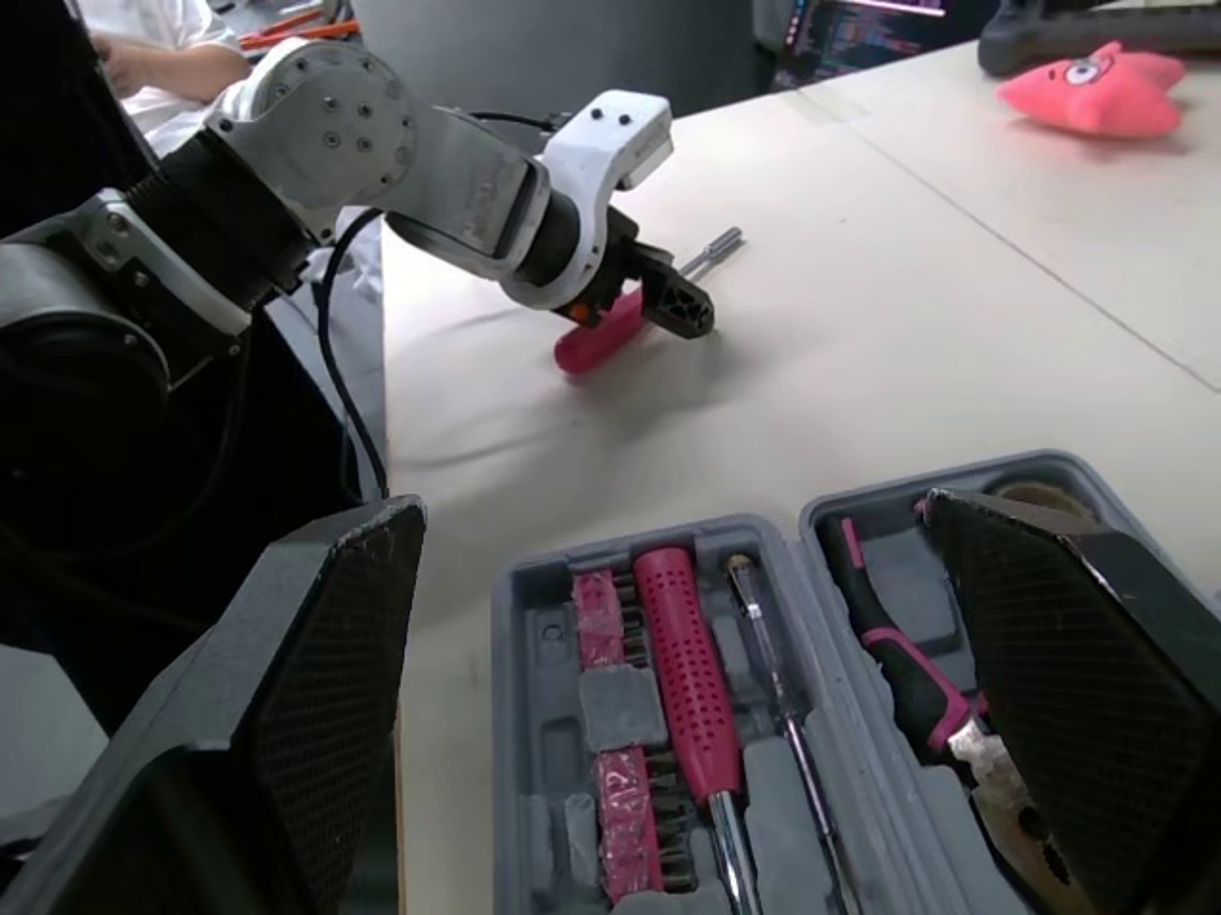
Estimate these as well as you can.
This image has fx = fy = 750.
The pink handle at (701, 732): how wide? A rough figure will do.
2 cm
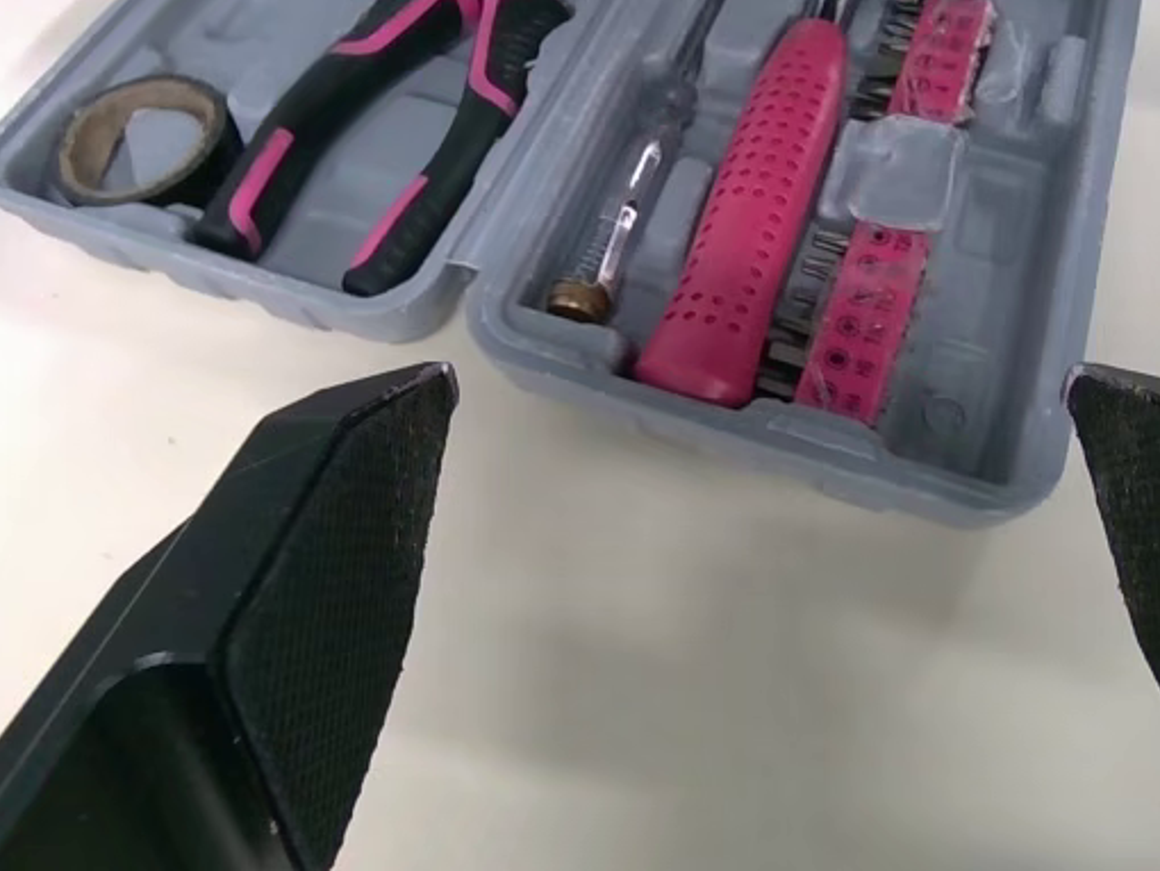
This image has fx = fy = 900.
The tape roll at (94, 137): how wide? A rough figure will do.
4 cm
